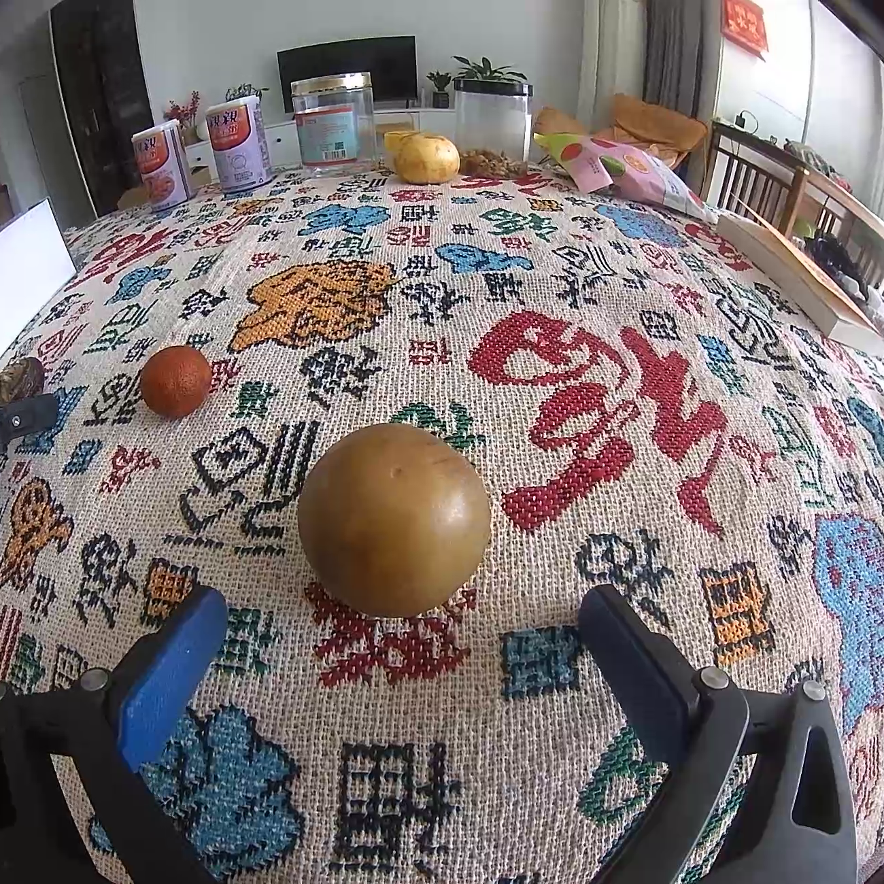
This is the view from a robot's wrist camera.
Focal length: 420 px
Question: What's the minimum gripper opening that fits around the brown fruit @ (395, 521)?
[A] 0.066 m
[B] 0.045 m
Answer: [B] 0.045 m

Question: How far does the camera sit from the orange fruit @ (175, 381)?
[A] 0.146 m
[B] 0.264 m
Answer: [A] 0.146 m

